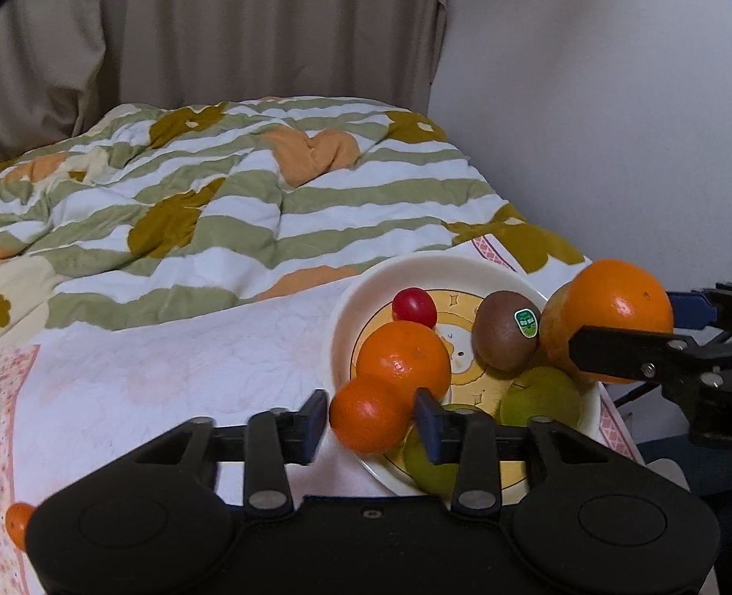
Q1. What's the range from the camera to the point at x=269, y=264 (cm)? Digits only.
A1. 54.0

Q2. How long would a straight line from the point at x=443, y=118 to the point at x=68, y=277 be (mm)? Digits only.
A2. 1177

